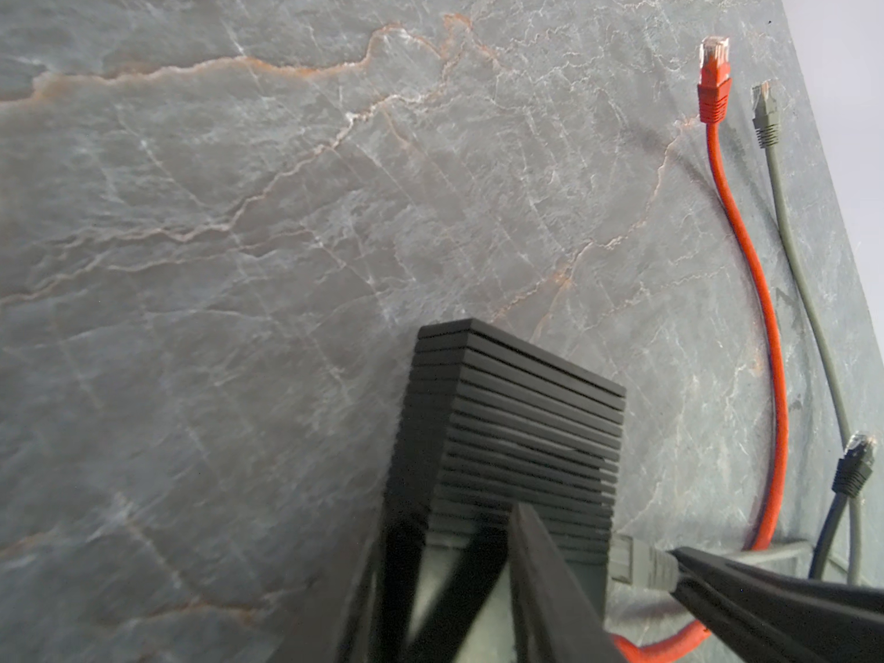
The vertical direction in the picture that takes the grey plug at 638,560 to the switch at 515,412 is up.
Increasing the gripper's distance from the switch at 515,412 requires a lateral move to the left.
